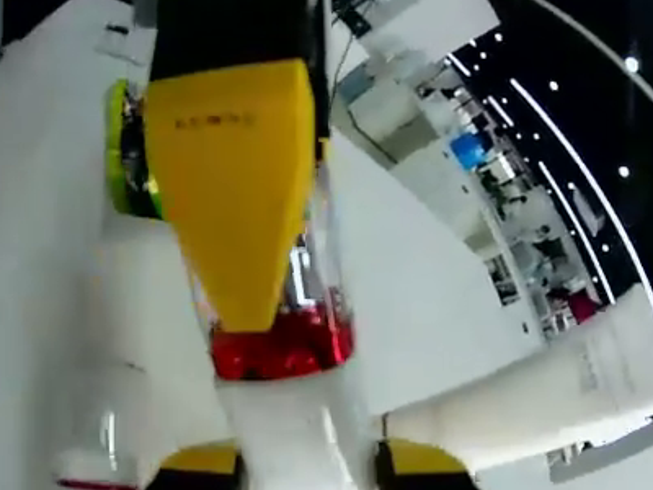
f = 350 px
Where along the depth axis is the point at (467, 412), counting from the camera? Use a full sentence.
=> Seen from the camera, the point at (467, 412) lies at a depth of 13.9 cm.
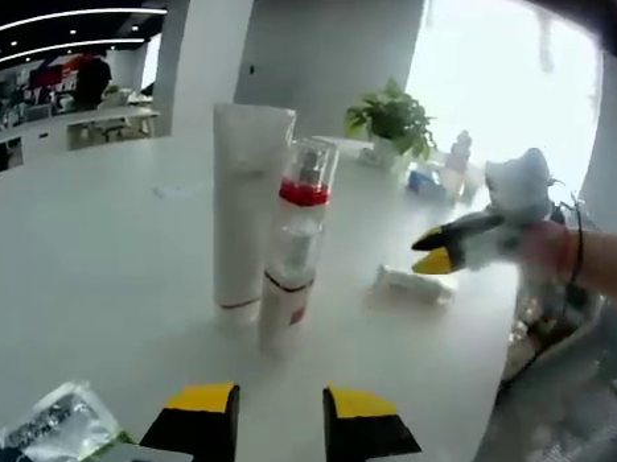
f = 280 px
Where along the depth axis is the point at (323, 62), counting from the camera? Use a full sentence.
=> Seen from the camera, the point at (323, 62) lies at a depth of 239.1 cm.
